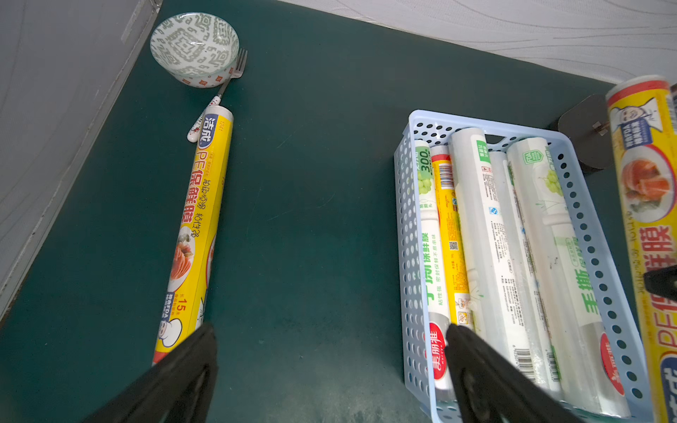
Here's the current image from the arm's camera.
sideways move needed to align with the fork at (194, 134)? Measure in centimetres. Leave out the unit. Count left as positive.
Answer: 20
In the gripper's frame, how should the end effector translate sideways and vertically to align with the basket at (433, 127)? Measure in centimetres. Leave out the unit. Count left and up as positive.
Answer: -14, 3
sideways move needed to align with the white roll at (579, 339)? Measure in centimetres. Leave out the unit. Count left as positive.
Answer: -26
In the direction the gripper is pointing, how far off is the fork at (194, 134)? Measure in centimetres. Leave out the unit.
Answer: 29
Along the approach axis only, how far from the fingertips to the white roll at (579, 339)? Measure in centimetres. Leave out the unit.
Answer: 10
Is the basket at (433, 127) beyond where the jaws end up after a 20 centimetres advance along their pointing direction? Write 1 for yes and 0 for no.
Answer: 1
